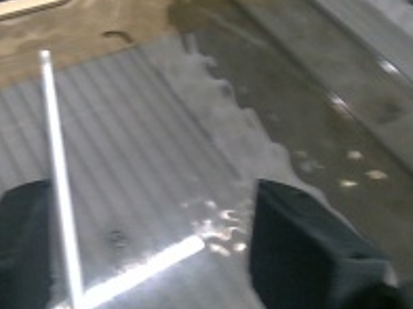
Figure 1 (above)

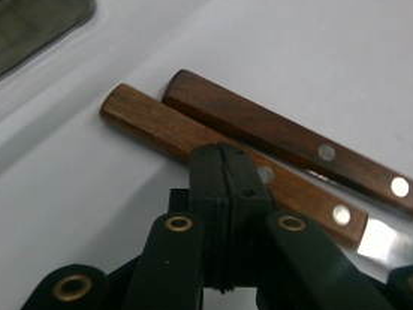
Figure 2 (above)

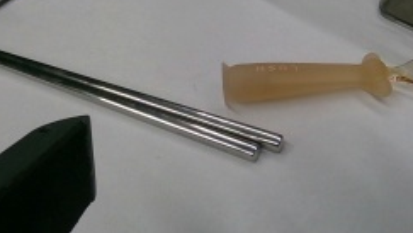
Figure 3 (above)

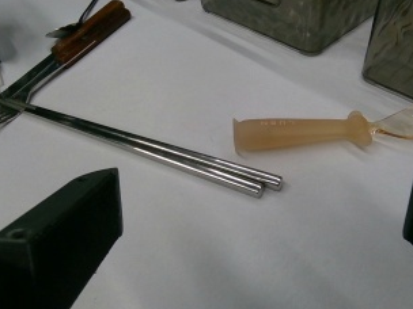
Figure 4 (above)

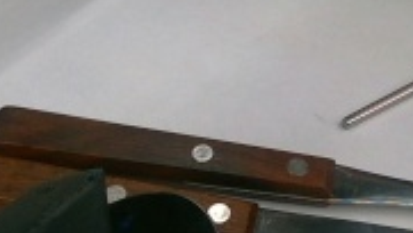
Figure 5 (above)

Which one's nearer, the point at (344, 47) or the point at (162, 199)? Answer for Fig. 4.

point at (162, 199)

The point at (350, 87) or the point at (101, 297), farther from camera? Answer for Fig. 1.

point at (350, 87)

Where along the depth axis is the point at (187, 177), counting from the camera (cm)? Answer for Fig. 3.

16.2

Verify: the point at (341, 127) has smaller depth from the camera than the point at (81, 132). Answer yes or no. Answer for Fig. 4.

Yes.

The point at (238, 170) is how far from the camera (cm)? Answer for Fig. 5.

13.7

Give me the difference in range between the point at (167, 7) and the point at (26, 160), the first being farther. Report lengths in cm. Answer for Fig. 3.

17.1

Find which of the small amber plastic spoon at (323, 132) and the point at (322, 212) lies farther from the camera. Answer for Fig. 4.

small amber plastic spoon at (323, 132)

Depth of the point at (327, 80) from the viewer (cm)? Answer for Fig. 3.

17.2

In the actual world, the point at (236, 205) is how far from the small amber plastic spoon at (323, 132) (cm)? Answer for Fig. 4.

6.7

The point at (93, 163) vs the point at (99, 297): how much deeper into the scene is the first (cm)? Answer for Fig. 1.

3.9

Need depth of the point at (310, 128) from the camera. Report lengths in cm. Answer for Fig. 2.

12.9

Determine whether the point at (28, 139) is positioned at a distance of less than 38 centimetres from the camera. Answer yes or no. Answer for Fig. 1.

Yes.

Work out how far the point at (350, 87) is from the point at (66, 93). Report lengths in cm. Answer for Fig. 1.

13.9

